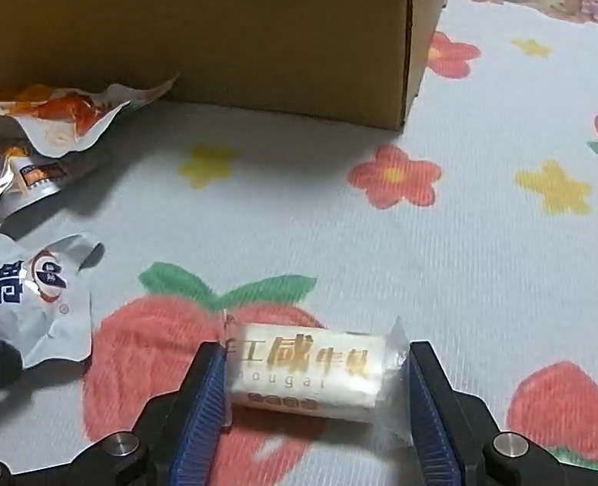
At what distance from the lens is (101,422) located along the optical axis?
0.403 feet

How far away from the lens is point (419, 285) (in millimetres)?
145

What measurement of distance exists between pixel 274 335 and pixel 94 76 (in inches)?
7.30

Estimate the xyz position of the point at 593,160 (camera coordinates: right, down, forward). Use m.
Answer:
(0.128, -0.036, 0.175)

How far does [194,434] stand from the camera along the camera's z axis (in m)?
0.087

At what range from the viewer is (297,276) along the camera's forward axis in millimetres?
151

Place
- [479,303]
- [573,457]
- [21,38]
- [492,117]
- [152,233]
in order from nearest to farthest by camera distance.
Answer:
[573,457] < [479,303] < [152,233] < [492,117] < [21,38]

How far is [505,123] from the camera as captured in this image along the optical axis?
0.634 feet

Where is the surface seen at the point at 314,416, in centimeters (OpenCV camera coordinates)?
(0.4, 4.3, 11.3)

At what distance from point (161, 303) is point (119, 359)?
23mm

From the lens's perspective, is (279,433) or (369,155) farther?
(369,155)

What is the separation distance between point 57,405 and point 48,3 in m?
0.190

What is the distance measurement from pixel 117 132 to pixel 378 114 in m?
0.124

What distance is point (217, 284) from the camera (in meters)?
0.152

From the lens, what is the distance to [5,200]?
6.64 inches

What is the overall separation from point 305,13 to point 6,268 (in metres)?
0.141

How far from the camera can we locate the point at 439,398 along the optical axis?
93mm

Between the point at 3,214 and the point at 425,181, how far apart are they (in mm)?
170

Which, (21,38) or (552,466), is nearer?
(552,466)

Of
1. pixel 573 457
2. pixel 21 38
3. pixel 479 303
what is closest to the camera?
pixel 573 457

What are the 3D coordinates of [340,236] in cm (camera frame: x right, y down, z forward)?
(1.4, -0.2, 16.0)

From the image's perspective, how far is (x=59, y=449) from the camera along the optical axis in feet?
0.384

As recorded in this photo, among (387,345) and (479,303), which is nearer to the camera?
(387,345)
